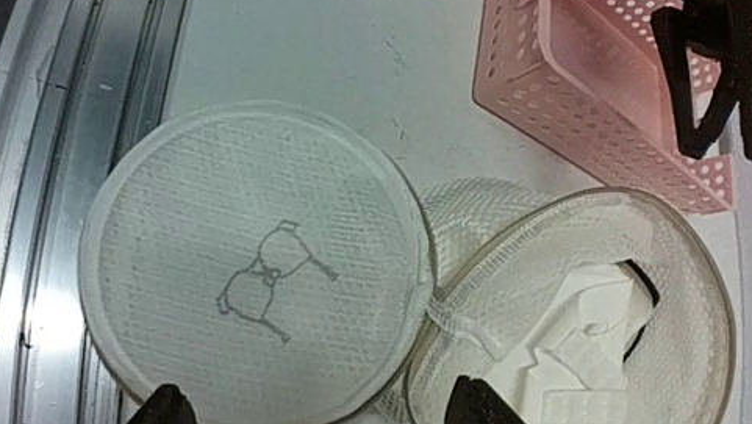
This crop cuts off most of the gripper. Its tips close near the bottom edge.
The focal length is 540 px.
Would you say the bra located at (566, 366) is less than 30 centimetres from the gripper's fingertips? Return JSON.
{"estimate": true}
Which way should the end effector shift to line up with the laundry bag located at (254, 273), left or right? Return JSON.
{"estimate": "left"}
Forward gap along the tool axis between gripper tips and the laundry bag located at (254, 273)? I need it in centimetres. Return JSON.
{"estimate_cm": 13.2}
